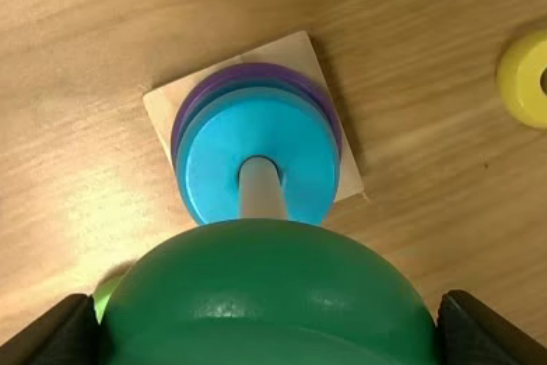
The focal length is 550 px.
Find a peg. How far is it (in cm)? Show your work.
Position in the image: (260, 189)
Opposite edges: (240, 189), (280, 187)
Size in pixels = √((280 - 240)² + (189 - 187)²) = 40 px
Actual size ≈ 1.3 cm
Depth = focal length × actual size / size in pixels = 550 × 1.3 / 40 = 17.9 cm
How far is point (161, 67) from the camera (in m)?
0.276
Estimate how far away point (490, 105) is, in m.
0.285
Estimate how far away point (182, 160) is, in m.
0.209
